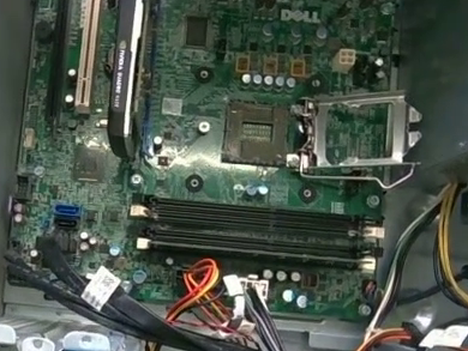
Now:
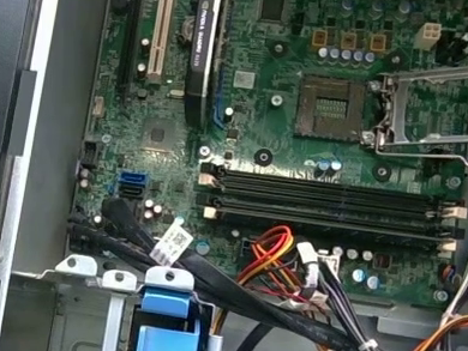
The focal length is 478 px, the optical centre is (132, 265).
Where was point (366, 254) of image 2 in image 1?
[294, 275]
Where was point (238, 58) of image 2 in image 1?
[165, 84]
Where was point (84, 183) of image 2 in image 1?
[18, 218]
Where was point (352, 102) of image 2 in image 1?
[276, 126]
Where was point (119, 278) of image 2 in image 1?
[37, 345]
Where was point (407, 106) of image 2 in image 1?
[328, 128]
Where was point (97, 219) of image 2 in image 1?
[34, 253]
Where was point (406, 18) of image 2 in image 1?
[323, 42]
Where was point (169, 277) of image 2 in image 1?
[86, 341]
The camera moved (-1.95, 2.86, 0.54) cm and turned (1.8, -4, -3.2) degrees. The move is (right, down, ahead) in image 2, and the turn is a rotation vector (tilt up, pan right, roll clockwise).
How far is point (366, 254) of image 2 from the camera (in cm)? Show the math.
Same point in image 1: (294, 275)
Lens distortion: small
Without the rotation = (294, 275) rotated by (-1.8, 4, 3.2) degrees = (331, 301)
Parallax in y = 301 − 254 = 47 px
Pixels from centre = 301 − 265 = 36 px
Depth = (focal length × move down − pixels from centre × move ahead) / parallax = (478 × 2.86 − 36 × 0.54) / 47 = (1367.08 − 19.44) / 47 = 1347.64 / 47 = 28.7 cm
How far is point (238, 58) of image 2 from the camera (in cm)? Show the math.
Same point in image 1: (165, 84)
Lens distortion: small
Without the rotation = (165, 84) rotated by (-1.8, 4, 3.2) degrees = (208, 103)
Parallax in y = 103 − 58 = 45 px
Pixels from centre = 103 − 265 = -162 px
Depth = (focal length × move down − pixels from centre × move ahead) / parallax = (478 × 2.86 − (-162) × 0.54) / 45 = (1367.08 − (-87.48)) / 45 = 1454.56 / 45 = 32.3 cm
